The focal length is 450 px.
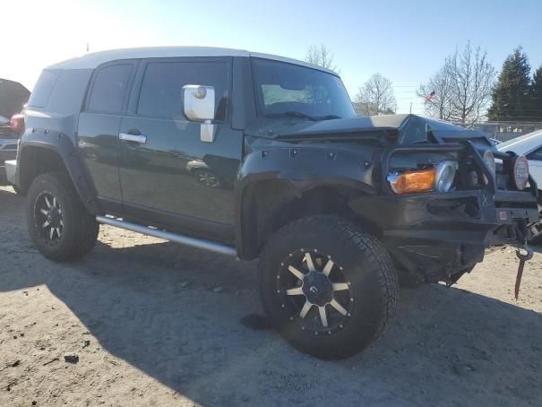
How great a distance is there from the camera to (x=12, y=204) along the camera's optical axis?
7589 mm

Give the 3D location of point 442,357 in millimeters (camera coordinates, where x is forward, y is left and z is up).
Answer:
(3066, -1157, -1039)

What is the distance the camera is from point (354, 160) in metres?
2.66

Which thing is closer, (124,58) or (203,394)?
(203,394)

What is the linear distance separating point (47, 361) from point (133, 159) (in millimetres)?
1764

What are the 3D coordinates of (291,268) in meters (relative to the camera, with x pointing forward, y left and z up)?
(2.99, -0.14, -0.43)

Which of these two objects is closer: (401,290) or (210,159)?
(210,159)

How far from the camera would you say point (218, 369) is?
2784 millimetres

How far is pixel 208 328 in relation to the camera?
335cm

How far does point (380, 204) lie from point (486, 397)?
1.26 m

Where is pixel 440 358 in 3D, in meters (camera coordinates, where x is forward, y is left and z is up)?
(3.05, -1.14, -1.04)

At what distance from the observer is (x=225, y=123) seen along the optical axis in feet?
11.0

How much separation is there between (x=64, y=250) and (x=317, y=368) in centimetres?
296

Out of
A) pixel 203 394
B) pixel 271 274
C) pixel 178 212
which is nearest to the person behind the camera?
pixel 203 394

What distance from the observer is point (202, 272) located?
4594mm

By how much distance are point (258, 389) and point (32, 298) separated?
228 centimetres

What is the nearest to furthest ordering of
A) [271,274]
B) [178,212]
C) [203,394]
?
[203,394] < [271,274] < [178,212]

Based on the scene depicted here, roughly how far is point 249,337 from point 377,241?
1177 mm

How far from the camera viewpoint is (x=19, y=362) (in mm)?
2776

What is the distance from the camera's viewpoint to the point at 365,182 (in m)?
2.60

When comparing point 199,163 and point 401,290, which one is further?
point 401,290

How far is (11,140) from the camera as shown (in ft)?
24.6

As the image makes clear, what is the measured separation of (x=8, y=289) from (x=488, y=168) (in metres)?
3.95
